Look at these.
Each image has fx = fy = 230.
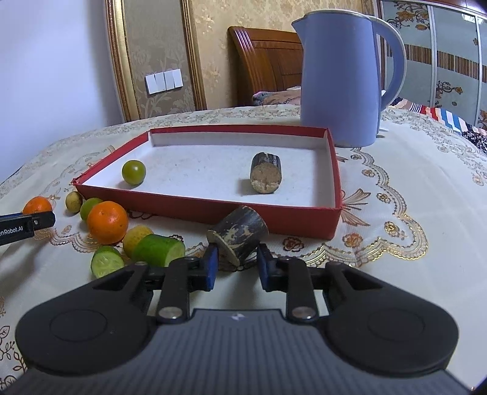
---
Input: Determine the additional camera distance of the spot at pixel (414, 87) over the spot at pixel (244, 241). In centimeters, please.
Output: approx. 208.0 cm
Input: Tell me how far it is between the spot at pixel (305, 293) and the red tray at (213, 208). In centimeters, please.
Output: approx. 13.2 cm
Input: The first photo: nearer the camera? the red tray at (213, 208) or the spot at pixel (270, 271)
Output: the spot at pixel (270, 271)
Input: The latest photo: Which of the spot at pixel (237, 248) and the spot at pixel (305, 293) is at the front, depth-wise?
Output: the spot at pixel (305, 293)
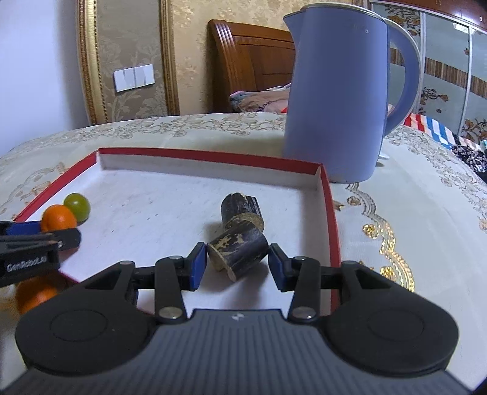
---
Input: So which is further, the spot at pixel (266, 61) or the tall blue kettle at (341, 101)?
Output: the spot at pixel (266, 61)
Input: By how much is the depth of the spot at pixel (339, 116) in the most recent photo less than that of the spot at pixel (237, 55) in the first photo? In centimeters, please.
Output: 87.8 cm
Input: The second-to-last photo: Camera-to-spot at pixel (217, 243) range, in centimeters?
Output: approx. 14.0 cm
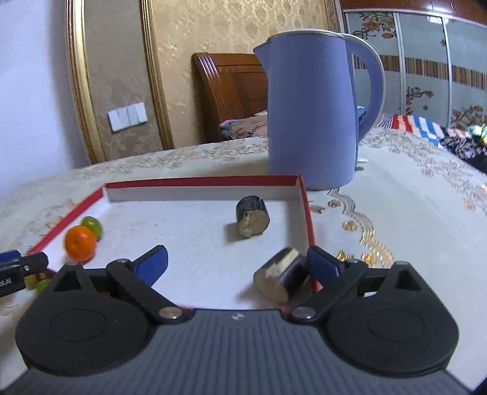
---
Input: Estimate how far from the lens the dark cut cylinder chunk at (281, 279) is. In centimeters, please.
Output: approx. 15.0 cm
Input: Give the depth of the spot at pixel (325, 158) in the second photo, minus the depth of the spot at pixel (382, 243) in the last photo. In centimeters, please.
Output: 7.4 cm
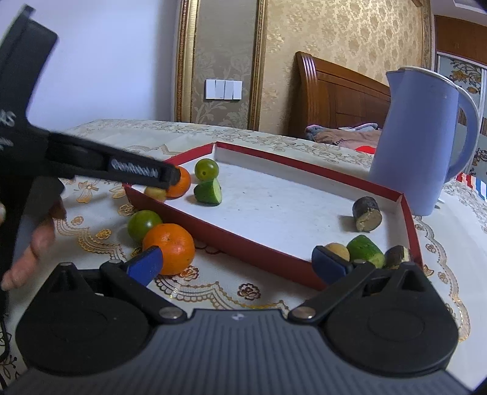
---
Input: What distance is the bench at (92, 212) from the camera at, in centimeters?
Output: approx. 23.6 cm
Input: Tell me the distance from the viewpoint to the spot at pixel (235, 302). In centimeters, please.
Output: approx. 15.7 cm
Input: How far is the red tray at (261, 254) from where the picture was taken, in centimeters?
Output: approx. 17.4 cm
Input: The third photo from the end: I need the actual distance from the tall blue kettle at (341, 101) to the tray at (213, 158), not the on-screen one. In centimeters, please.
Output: approx. 17.0 cm
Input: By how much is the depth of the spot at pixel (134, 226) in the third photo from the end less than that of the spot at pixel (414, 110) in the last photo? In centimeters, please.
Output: 3.9 cm
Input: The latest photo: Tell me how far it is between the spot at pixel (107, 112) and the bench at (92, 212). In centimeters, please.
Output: approx. 80.2 cm
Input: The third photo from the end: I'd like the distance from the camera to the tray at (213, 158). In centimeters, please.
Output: approx. 26.6 cm
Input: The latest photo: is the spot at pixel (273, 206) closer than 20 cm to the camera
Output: no
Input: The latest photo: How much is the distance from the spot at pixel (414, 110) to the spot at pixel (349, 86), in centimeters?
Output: approx. 118.8 cm
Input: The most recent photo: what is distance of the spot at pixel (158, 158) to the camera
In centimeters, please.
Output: approx. 39.5 cm
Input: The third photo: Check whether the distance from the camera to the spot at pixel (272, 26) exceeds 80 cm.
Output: yes
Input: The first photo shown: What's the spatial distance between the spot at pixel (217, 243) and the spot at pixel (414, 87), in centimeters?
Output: approx. 359.7 cm
